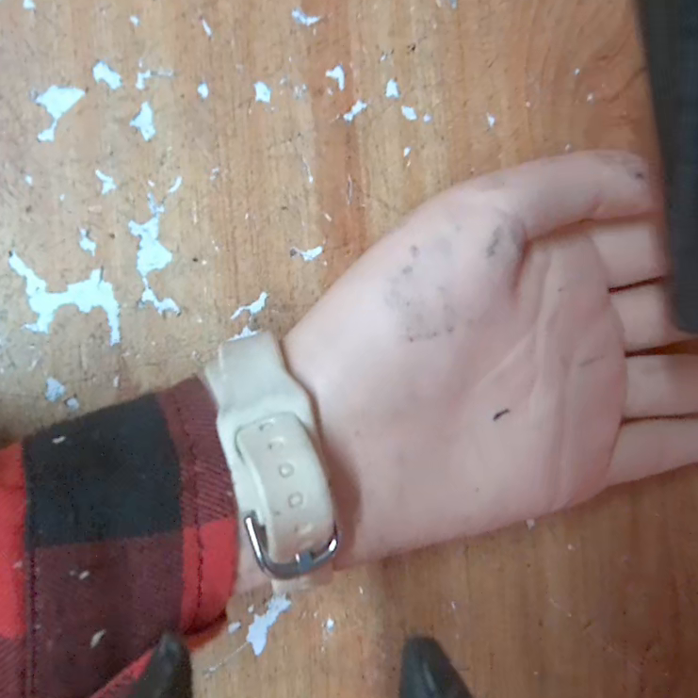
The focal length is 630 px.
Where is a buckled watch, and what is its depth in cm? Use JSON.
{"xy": [280, 451], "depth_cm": 13.8}
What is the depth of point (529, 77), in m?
0.20
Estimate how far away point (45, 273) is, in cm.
17.6
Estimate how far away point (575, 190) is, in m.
0.17
